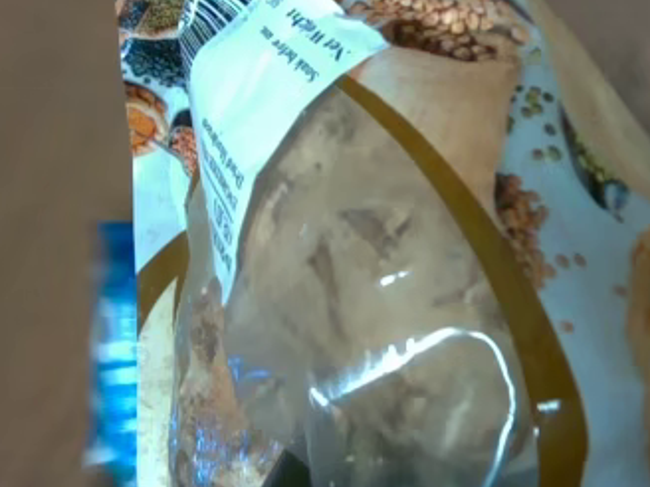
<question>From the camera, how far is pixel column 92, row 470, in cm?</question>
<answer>34.4cm</answer>
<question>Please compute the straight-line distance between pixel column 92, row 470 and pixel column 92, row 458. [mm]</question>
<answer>6mm</answer>
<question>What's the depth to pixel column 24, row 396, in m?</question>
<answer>0.362m</answer>
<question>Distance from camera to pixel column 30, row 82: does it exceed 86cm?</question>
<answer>nope</answer>
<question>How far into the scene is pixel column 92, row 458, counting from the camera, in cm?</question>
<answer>34.4cm</answer>
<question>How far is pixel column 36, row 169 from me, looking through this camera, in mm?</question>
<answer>354mm</answer>
